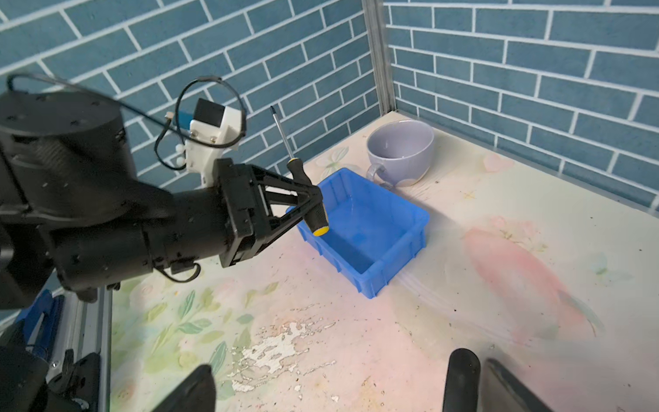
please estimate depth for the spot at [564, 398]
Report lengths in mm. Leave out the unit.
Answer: 280
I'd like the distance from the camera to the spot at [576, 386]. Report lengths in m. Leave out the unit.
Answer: 0.283
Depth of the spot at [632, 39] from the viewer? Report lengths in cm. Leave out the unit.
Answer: 33.6
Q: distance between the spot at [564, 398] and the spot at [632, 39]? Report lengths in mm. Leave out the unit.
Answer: 387
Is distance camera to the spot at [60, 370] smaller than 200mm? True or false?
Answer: False.
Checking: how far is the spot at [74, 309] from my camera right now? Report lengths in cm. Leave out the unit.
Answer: 53.5
